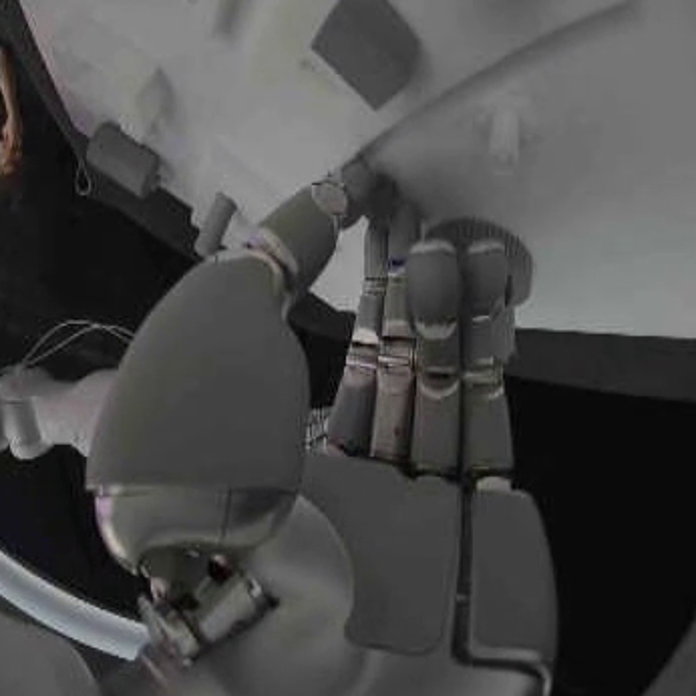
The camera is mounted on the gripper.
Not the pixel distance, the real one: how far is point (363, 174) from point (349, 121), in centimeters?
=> 2.0
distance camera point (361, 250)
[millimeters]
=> 177
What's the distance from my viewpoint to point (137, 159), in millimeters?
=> 149
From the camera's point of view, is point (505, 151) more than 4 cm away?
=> yes
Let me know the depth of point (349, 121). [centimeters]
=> 8.3
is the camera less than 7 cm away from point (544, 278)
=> no
